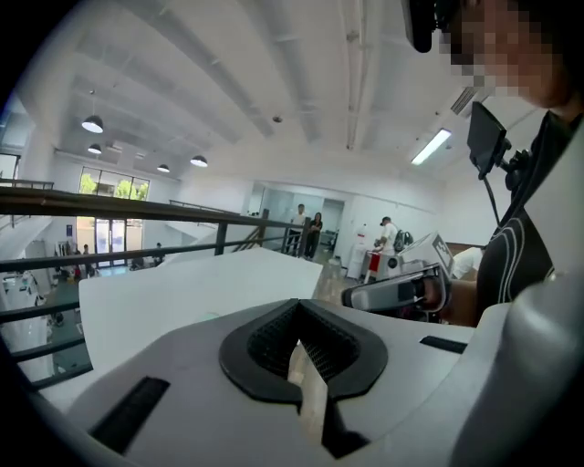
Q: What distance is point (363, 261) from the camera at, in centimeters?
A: Around 319.3 centimeters.
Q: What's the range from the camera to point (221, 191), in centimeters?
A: Around 470.0 centimeters.
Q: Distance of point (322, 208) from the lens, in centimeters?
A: Around 570.6 centimeters.
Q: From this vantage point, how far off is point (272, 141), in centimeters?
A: Around 407.8 centimeters.
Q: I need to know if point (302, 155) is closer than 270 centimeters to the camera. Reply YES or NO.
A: NO.
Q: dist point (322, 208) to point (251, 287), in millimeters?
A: Around 5486 millimeters.
